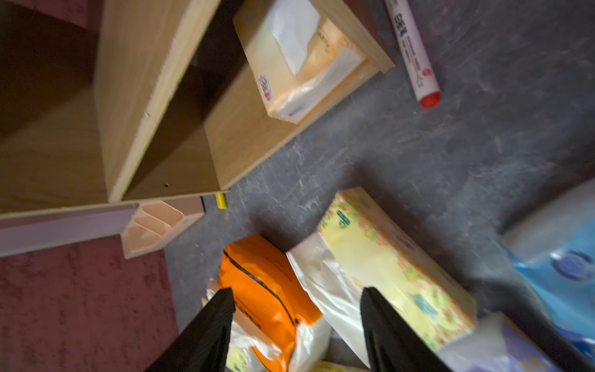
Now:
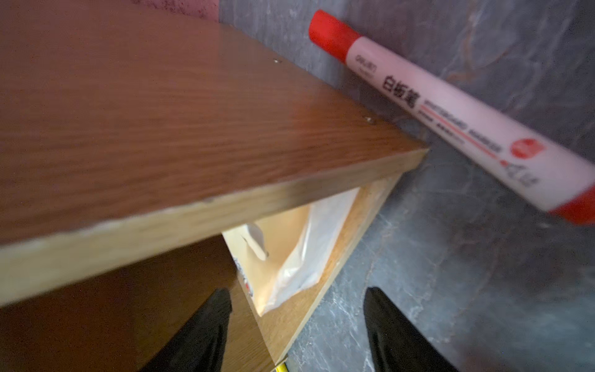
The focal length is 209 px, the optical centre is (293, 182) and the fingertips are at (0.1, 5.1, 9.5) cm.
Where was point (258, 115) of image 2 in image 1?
out of view
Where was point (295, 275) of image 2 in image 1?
[303, 95]
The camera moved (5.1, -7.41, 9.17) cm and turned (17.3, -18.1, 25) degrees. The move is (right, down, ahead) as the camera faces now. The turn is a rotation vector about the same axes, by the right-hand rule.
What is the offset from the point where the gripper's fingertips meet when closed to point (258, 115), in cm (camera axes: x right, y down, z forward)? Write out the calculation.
Same point in image 1: out of view, so can't triangulate
Estimated depth ≈ 7.8 cm
Right of the camera ≈ -1.3 cm
Down from the camera ≈ -2.3 cm
Offset = (right, down, depth) − fingertips = (-1.3, -2.3, 7.8) − (0.1, 5.1, 9.5) = (-1.4, -7.4, -1.7) cm
Would closing now pinch that exact spot? no
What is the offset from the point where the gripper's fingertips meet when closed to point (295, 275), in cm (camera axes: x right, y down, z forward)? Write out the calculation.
Same point in image 1: (303, 95)
Lens distortion: small, but non-square pixels can throw off triangulation
Estimated depth ≈ 11.5 cm
Right of the camera ≈ 0.1 cm
Down from the camera ≈ 4.8 cm
Offset = (right, down, depth) − fingertips = (0.1, 4.8, 11.5) − (0.1, 5.1, 9.5) = (0.0, -0.3, 2.0) cm
Would closing now pinch that exact spot? no
